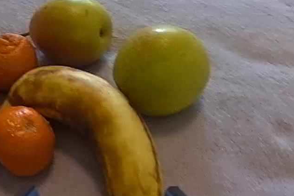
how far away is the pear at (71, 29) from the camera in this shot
Around 0.264 m
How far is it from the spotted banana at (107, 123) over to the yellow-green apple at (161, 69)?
Around 0.052 m
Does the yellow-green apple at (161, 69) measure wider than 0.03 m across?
Yes
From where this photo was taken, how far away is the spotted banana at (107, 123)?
Around 0.210 m
